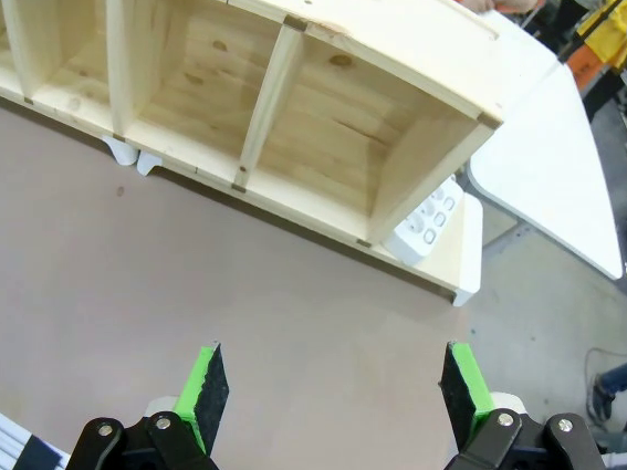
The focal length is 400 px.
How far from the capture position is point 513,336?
178.1 centimetres

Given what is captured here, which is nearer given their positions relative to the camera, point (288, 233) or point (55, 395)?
point (55, 395)

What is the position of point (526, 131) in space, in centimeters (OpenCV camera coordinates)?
(61.3, -30.4, 101.8)

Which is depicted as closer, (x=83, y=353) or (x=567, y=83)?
(x=83, y=353)

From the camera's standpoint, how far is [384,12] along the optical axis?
0.347m

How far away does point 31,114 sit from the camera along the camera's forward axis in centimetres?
53.8

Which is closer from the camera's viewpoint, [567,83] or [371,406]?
[371,406]

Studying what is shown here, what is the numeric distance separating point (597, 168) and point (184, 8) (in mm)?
1314

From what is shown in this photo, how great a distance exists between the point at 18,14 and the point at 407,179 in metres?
0.559

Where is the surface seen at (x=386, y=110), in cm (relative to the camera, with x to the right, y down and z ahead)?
(10.9, -18.9, 57.7)

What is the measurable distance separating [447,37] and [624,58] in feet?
11.010

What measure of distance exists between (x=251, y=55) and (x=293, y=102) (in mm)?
100

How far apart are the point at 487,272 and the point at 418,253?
5.109 ft

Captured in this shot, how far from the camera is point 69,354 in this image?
0.419m

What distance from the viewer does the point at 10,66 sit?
1.595 feet

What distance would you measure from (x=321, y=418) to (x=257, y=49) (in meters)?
0.525

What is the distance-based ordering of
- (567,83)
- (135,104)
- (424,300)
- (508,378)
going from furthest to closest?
(508,378) > (567,83) > (424,300) > (135,104)

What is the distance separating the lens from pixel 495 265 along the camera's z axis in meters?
1.955

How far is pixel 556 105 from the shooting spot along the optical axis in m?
1.202

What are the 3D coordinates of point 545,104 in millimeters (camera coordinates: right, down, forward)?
(792, -454, 1164)

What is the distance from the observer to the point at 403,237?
0.549 metres

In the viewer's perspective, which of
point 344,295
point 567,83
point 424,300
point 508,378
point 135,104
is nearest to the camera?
point 135,104

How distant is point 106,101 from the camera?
51.5cm
